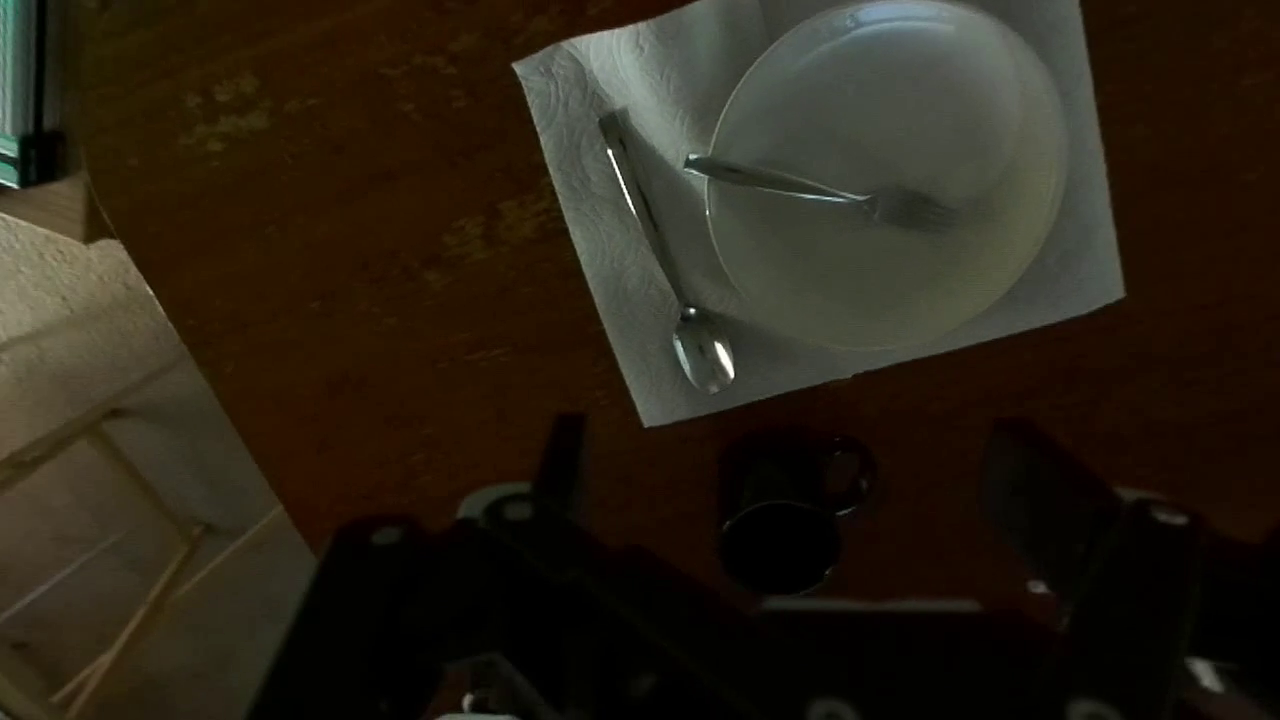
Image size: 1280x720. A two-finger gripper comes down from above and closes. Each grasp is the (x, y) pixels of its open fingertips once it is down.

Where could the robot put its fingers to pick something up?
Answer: [[670, 363], [737, 331]]

